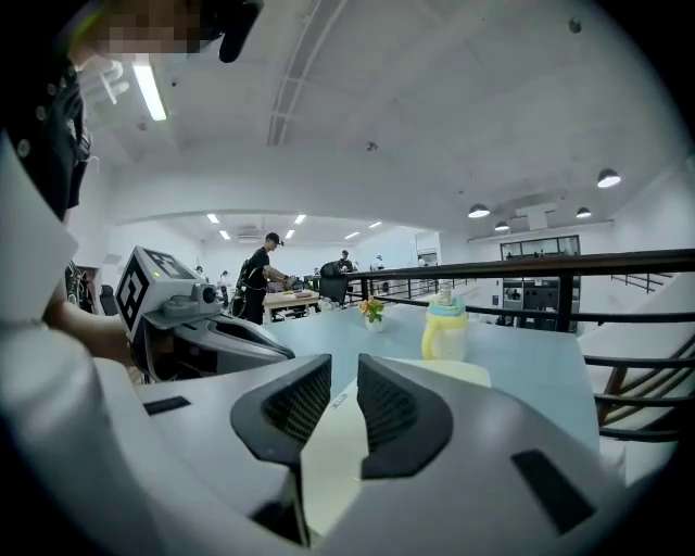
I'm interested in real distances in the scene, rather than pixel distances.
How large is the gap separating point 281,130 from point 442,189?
4101 mm

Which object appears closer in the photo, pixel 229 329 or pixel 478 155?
pixel 229 329

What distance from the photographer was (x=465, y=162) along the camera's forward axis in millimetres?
2829

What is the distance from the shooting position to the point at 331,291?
1.613m

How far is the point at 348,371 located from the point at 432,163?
4317 millimetres

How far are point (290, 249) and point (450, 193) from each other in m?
5.387

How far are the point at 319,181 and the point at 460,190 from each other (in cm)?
387.8

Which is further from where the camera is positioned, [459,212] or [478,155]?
[459,212]

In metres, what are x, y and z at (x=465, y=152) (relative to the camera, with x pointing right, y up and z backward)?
(2.531, 2.637, -2.568)

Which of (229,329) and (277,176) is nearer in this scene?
(229,329)

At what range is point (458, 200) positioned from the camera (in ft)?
13.556

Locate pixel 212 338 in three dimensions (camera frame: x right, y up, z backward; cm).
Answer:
(-10.9, -5.1, -10.6)

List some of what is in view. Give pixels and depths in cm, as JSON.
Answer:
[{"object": "folder", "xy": [451, 371], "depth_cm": 26.0}]

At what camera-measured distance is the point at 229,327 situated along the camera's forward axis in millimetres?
148

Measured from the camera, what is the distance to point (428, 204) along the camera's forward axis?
12.987 feet

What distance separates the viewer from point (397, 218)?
3.667m

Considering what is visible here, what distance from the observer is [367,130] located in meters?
2.382

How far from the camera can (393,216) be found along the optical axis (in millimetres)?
3603
